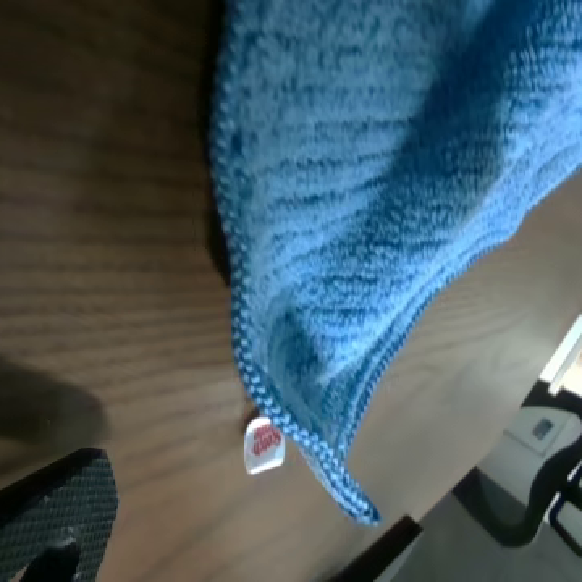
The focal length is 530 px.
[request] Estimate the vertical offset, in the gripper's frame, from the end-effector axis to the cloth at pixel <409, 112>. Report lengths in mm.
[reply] 57 mm up
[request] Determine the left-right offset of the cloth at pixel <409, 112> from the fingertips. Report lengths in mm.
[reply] 14 mm right
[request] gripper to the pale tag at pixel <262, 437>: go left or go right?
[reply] Left
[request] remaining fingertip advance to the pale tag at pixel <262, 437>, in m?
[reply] 0.054 m
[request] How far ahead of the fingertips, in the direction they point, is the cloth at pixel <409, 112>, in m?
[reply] 0.053 m
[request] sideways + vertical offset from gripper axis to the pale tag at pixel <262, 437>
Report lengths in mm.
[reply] 26 mm left, 39 mm down
